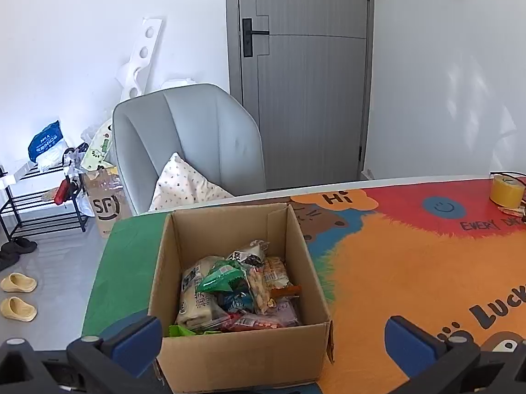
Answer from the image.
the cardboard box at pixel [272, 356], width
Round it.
6 inches.
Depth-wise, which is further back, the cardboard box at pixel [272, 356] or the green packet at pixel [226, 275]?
The green packet.
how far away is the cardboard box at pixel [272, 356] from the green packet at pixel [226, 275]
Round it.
4 inches.
